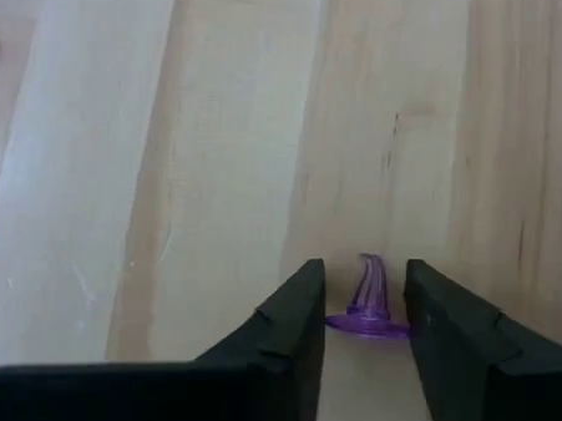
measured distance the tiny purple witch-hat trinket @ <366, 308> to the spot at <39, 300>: 9.1cm
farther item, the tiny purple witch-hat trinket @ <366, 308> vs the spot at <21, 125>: the spot at <21, 125>
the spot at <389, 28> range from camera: 10.9cm
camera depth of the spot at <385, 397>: 10.0cm
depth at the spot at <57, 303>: 11.9cm
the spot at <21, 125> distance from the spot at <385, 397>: 12.8cm
